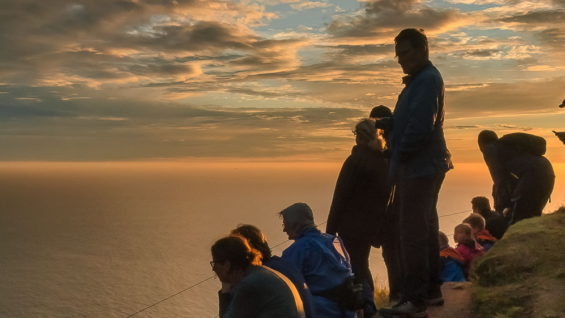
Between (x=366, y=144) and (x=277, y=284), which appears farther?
(x=366, y=144)

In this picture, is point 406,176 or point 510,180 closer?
point 406,176

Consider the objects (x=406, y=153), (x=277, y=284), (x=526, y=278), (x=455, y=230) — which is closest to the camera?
(x=277, y=284)

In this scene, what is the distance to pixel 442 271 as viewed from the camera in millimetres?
7881

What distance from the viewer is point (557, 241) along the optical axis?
7478mm

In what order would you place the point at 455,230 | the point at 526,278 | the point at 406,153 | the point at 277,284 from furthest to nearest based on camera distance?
the point at 455,230, the point at 526,278, the point at 406,153, the point at 277,284

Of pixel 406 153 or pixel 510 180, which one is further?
pixel 510 180

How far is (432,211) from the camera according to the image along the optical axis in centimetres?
590

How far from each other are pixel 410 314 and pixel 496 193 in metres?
4.24

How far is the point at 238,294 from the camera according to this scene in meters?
4.75

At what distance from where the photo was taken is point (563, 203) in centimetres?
1411

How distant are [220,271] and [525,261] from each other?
4.18 metres

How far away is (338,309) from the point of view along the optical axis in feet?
19.1

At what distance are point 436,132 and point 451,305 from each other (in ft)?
7.06

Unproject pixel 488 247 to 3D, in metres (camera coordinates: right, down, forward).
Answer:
(3.16, 1.36, 8.92)

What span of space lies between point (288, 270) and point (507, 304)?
2.66 metres

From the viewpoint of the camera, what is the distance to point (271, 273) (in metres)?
4.76

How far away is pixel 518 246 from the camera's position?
7.57 meters

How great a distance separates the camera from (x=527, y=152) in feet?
30.3

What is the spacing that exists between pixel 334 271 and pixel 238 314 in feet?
4.23

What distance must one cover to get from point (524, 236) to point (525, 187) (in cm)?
177

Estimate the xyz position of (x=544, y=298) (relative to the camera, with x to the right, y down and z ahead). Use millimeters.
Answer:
(2782, 1481, 6100)

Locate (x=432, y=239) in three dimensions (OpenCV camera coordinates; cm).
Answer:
(154, 83, 599)
